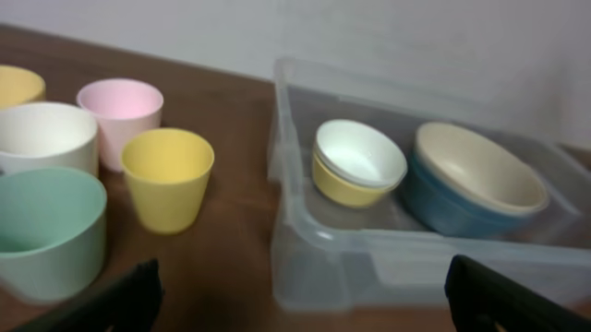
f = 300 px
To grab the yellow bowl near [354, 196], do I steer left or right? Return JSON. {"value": "right"}
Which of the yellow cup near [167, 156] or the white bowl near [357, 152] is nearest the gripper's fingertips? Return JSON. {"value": "yellow cup"}
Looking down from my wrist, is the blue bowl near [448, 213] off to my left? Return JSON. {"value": false}
